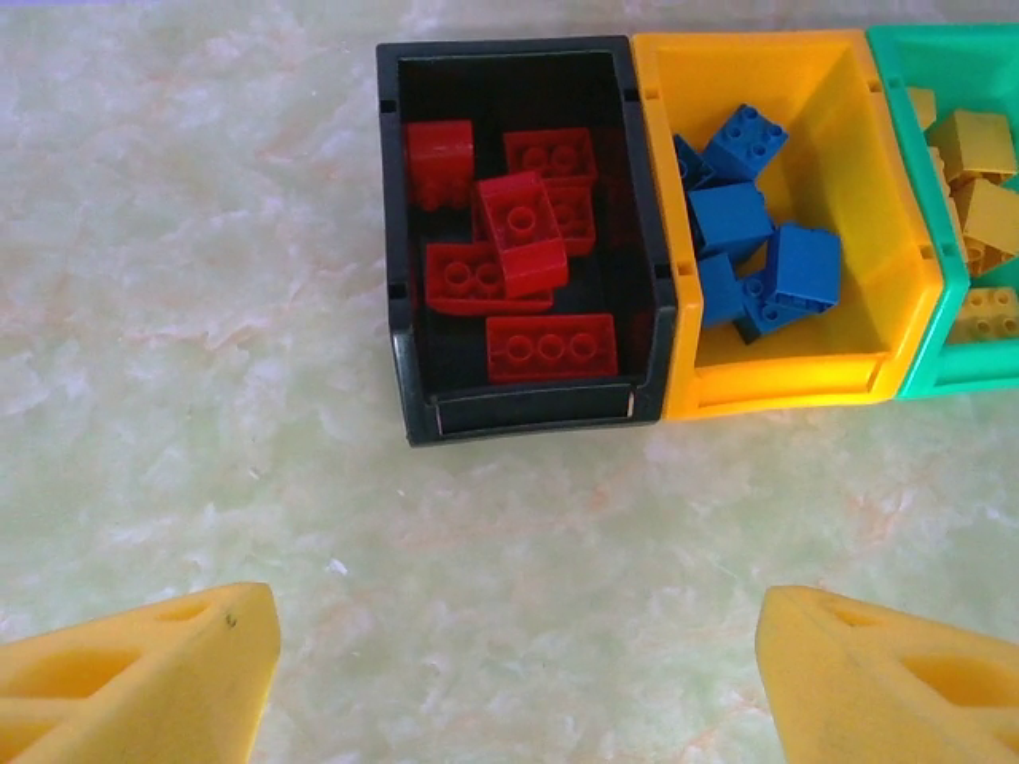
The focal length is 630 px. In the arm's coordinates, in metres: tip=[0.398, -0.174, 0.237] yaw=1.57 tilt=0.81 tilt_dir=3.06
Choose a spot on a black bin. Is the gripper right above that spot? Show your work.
Black bin: pixel (526, 408)
Where the gripper would land: (479, 574)
Error right in the picture ≈ 0.018 m
Error up in the picture ≈ 0.073 m
Picture right, in the arm's axes = (cos(yaw), sin(yaw)) = (cos(1.57), sin(1.57)) = (0.001, 1.000)
Picture up, in the arm's axes = (-sin(yaw), cos(yaw)) = (-1.000, 0.001)
Move = error right · picture right + error up · picture up = 0.018 · (0.001, 1.000) + 0.073 · (-1.000, 0.001) = (-0.073, 0.018) m
New position = tip + move = (0.398, -0.174) + (-0.073, 0.018) = (0.325, -0.156) m
Distance to move = √((-0.073)² + 0.018²) = 0.075 m
Lined up (within 0.02 m)? 0.075 ≥ 0.02, so no
